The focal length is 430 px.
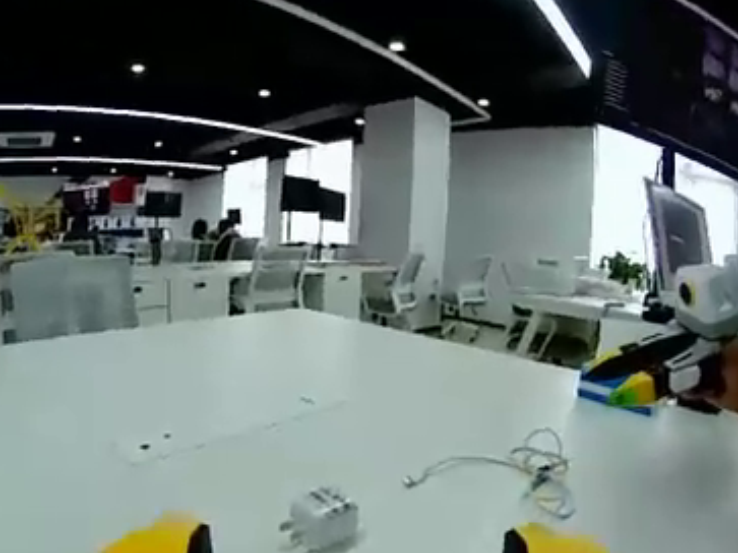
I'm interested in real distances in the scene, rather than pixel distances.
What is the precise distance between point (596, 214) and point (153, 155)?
5.831 meters

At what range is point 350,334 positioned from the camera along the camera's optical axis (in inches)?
38.54

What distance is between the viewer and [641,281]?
2.921 meters

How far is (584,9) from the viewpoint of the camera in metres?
2.351

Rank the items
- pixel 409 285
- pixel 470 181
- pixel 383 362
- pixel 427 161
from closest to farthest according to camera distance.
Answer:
1. pixel 383 362
2. pixel 409 285
3. pixel 427 161
4. pixel 470 181

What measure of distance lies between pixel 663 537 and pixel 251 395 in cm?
53.0

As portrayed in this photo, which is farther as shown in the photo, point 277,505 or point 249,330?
point 249,330

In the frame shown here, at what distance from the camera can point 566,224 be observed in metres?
4.584

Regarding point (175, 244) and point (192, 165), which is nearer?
point (175, 244)

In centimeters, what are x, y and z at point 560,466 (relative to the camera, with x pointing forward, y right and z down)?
(39.5, 20.9, 19.7)

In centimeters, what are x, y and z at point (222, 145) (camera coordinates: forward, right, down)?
(548.3, -197.4, -184.2)

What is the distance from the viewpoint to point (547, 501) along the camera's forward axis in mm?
332

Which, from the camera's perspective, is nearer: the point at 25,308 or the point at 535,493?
the point at 535,493

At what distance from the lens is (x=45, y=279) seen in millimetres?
1121

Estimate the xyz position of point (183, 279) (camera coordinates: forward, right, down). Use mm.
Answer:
(2402, -1101, 1)

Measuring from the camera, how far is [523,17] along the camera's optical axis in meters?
2.780

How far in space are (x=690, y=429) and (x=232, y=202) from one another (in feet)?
18.882

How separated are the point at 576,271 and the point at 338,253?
3023 mm

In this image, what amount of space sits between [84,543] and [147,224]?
18.683 feet

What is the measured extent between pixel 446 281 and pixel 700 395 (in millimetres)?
5336

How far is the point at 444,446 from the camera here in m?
0.448

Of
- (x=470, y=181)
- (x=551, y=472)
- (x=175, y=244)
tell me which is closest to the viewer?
(x=551, y=472)

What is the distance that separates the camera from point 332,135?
18.621ft
